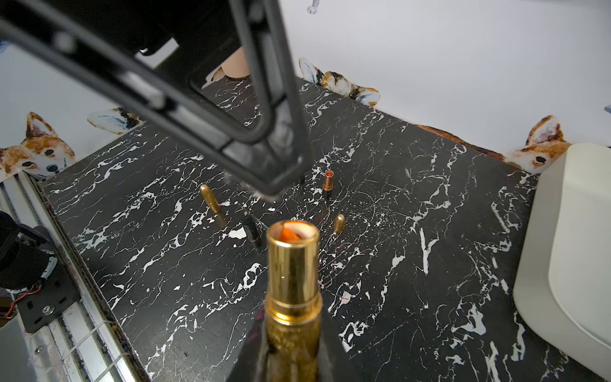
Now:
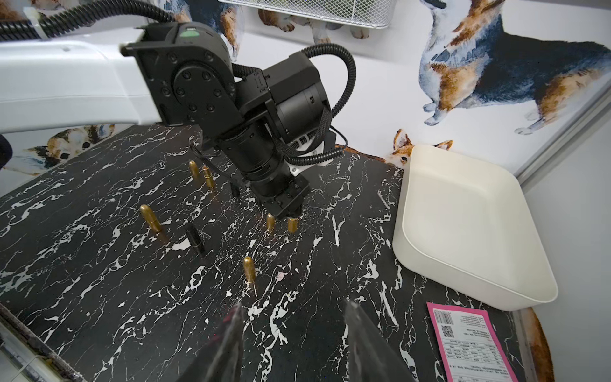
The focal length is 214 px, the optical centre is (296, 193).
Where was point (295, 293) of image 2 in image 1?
[363, 325]
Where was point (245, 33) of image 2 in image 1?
out of view
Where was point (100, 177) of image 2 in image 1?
[168, 143]
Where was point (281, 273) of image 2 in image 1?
[347, 294]
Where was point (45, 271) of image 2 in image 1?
[117, 235]
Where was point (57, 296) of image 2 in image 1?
[124, 264]
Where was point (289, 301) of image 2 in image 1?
[355, 334]
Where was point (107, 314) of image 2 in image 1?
[164, 294]
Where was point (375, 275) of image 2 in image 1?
[481, 330]
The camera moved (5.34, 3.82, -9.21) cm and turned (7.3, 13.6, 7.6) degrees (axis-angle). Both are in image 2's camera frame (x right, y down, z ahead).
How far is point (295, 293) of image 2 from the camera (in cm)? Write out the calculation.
Same point in image 1: (363, 325)
Lens distortion: small, but non-square pixels can throw off triangulation
Estimated depth: about 40.1 cm
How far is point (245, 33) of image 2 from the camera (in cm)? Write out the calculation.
Same point in image 1: out of view, so can't triangulate
Estimated depth: about 63.7 cm
